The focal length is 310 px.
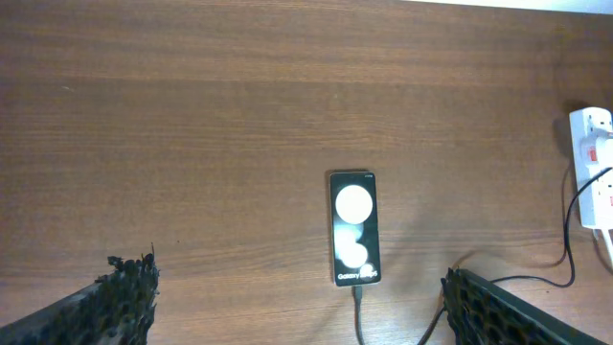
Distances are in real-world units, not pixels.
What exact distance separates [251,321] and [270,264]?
8.0 centimetres

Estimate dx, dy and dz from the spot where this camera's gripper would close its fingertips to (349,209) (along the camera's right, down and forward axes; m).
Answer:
(0.063, 0.020, 0.366)

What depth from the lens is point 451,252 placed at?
1.600 feet

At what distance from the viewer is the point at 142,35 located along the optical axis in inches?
17.46

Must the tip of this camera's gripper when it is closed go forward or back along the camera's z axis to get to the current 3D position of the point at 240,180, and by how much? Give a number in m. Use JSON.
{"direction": "forward", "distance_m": 0.351}

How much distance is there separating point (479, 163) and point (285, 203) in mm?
327

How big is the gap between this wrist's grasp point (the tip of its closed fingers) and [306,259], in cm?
36.6

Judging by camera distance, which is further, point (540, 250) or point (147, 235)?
point (540, 250)

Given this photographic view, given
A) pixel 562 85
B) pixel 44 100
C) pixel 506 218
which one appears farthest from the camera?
pixel 562 85

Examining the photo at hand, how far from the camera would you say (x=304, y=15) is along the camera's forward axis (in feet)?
1.599

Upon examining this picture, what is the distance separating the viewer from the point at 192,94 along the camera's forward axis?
17.61 inches

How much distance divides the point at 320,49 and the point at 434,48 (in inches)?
7.76

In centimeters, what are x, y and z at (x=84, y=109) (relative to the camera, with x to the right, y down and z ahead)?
(-30.4, -8.7, 42.1)

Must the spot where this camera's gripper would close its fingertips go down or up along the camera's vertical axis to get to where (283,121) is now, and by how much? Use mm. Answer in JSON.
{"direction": "up", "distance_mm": 111}

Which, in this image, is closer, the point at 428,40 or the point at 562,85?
the point at 428,40

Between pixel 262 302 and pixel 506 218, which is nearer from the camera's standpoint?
pixel 262 302

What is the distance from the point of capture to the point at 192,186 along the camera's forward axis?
0.434 m

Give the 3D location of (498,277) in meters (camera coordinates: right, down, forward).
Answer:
(0.309, 0.168, 0.497)

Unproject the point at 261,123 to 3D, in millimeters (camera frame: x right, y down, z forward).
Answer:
(-66, -74, 459)

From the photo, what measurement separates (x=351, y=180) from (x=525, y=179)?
1.014 ft

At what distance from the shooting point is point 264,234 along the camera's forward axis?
444mm

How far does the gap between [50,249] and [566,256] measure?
783 millimetres

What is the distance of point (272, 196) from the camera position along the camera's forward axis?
17.76 inches

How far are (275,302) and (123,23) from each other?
45.2 cm

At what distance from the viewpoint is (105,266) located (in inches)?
15.95

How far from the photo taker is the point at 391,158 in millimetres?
487

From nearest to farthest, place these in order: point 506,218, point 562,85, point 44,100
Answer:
point 44,100, point 506,218, point 562,85
